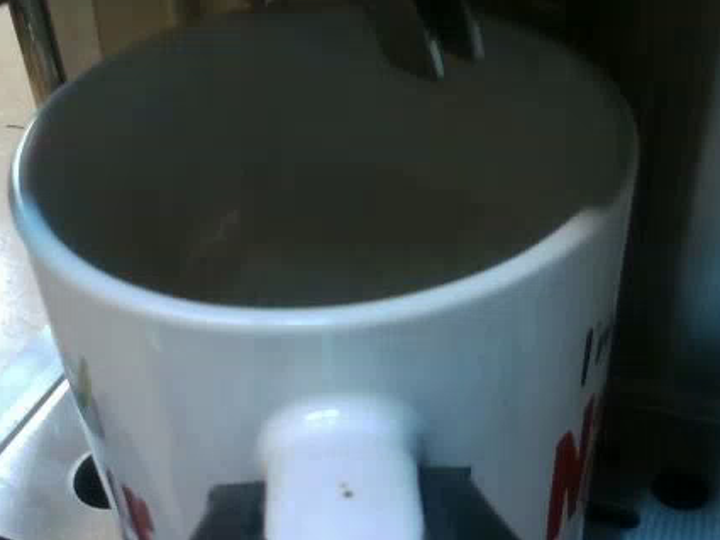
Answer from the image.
**Question:** Assess if the point at [622, 178] is at a larger distance from the camera than the point at [387, 319]. Reply YES or NO.
**Answer:** YES.

**Question:** How far back from the lens is the metal spout at pixel [415, 2]? Answer in centimetres. A rough figure will do.
**Answer:** Approx. 13 cm.

**Question:** How far does the point at [504, 220] lie from the point of view of this shot? Answer in centimetres. A rough figure will do.
**Answer:** Approx. 16 cm.

**Question:** Range to the point at [70, 143]? Answer in centimetres. A rough figure will do.
**Answer:** Approx. 15 cm.

**Question:** which is nearer, the point at [509, 220] or the point at [129, 314]
**Answer:** The point at [129, 314].

